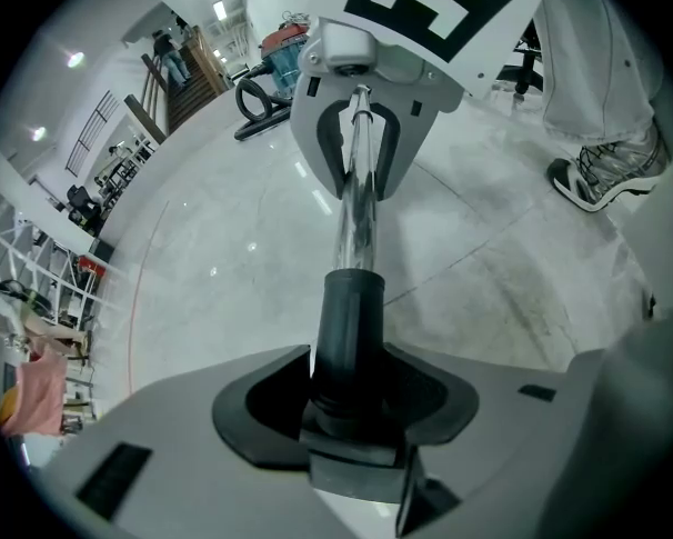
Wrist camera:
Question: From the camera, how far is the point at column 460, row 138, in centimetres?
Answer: Approx. 24.1 cm

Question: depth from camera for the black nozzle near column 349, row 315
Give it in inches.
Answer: Approx. 4.2 in

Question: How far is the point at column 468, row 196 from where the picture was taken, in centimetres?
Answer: Approx. 18.3 cm

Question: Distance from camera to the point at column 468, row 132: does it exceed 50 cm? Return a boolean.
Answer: False

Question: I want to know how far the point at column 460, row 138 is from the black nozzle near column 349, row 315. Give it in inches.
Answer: Approx. 16.3 in

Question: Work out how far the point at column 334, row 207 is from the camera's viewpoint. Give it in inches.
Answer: Approx. 9.3 in

